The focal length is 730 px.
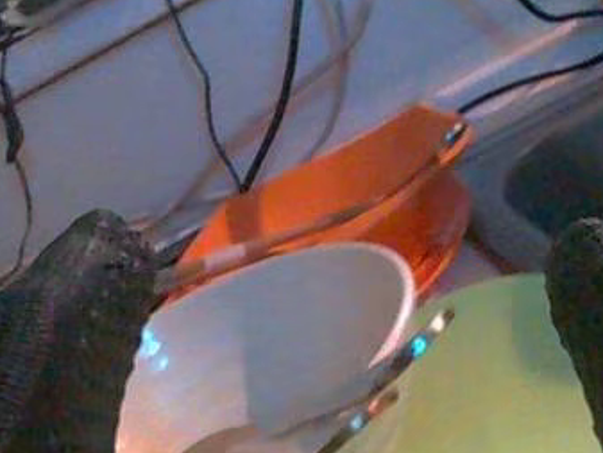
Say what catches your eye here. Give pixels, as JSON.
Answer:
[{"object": "spoon", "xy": [319, 428]}]

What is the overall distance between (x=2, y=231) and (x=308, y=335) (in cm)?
41.3

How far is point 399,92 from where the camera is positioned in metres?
0.596

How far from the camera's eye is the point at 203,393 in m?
0.296

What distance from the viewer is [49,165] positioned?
0.589 m

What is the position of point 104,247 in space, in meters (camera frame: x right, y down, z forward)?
(-0.025, 0.003, 0.090)

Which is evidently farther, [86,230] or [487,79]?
[487,79]

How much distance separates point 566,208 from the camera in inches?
19.86

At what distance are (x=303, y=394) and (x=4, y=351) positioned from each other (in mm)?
214

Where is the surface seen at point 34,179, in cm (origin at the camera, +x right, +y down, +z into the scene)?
(-22.0, -3.8, 59.2)

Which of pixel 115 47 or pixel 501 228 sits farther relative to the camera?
pixel 115 47

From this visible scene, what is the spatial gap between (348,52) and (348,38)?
0.011m

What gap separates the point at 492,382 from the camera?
26.1 cm

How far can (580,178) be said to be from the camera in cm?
51.5

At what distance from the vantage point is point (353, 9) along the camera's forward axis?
567 millimetres

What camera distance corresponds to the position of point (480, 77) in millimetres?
595

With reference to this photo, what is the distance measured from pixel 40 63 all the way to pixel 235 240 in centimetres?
23.1

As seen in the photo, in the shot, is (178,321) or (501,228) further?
(501,228)
